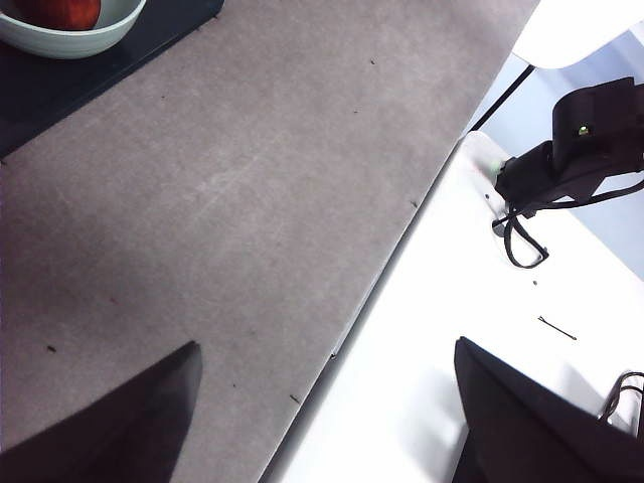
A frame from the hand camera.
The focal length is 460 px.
If I'm looking through this camera, how far away is the surface at (341, 180)? Roughly is fine.
16 inches
If I'm looking through this camera, how far away is the surface at (371, 33)? Roughly is fine.
20 inches
If I'm looking through this camera, how far away is the surface at (611, 268)? Roughly is fine.
22 inches
If I'm looking through this camera, how far away is the surface at (178, 318)? Roughly is fine.
12 inches
If I'm looking through this camera, how far away is the surface at (571, 116)? Roughly is fine.
16 inches
